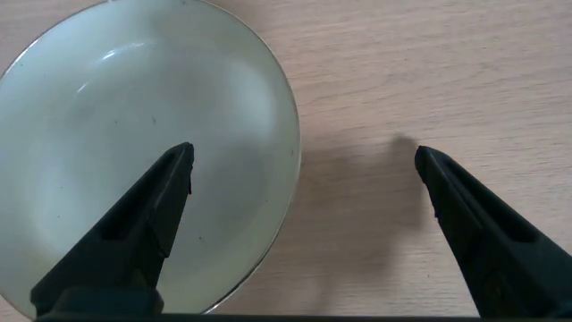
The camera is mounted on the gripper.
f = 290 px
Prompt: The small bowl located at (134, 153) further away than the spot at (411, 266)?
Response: Yes.

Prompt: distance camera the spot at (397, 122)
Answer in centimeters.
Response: 14.4 cm.

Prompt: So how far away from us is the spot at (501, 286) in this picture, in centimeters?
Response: 7.2 cm.

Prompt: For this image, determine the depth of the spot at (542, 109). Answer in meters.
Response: 0.137 m.

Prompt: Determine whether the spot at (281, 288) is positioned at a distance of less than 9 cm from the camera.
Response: No.

